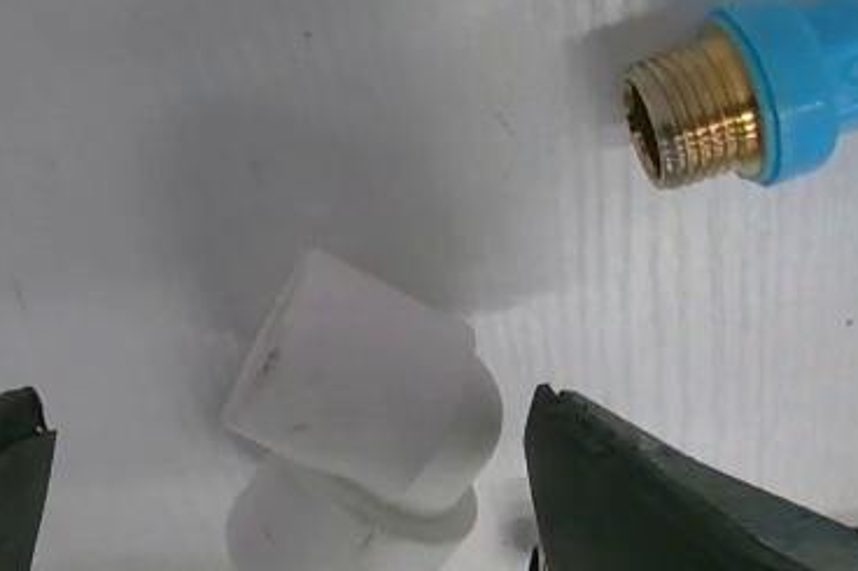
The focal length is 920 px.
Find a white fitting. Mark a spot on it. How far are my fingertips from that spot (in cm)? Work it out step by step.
Where the fingertips would meet: at (288, 411), depth ~ 14.9 cm
White fitting: at (369, 397), depth ~ 14.4 cm
Forward = object depth - fingertip depth = 14.4 - 14.9 = -0.5 cm
Right of the fingertips ~ 1.3 cm
Down from the fingertips ~ -0.3 cm
Distance = sqrt(forward**2 + right**2 + down**2) = sqrt((-0.5)**2 + 1.3**2 + (-0.3)**2) = 1.4 cm
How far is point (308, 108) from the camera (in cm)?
15.4
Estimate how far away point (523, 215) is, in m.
0.161
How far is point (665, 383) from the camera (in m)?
0.176
